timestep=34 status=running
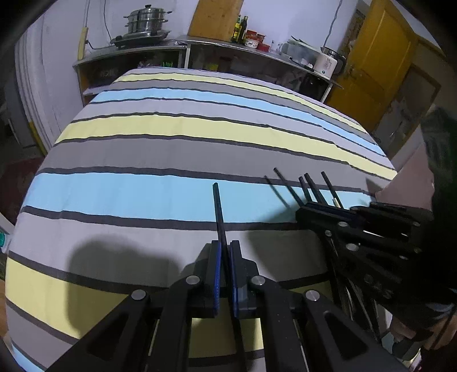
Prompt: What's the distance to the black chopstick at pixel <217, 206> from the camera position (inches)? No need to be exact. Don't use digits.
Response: Six inches.

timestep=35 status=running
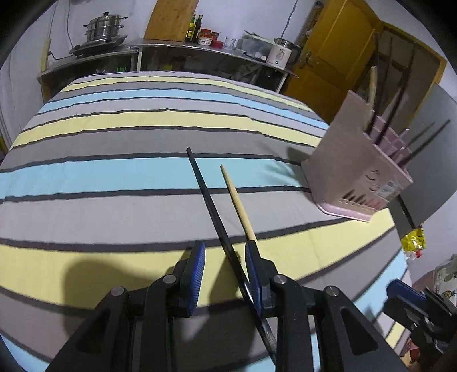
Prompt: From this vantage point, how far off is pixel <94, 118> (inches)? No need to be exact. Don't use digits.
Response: Seven inches.

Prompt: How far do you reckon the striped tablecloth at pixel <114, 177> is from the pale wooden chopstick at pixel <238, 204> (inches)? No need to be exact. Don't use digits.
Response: Five inches.

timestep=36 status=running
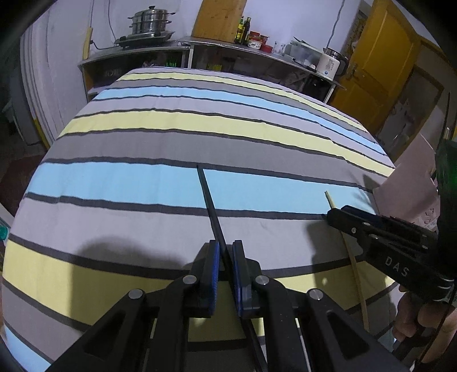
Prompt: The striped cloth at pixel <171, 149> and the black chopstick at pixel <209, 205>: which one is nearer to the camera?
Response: The black chopstick.

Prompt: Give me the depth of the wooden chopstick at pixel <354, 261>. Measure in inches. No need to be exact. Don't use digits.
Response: Five inches.

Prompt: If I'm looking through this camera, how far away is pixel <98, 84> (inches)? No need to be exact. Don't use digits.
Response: Thirty inches.

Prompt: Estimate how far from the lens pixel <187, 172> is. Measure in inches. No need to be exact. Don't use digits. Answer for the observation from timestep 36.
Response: Six inches.

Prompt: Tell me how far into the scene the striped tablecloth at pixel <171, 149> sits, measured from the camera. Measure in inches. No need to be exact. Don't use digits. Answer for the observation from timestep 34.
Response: Seven inches.

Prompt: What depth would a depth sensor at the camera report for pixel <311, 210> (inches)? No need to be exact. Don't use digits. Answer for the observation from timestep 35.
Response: Eight inches.

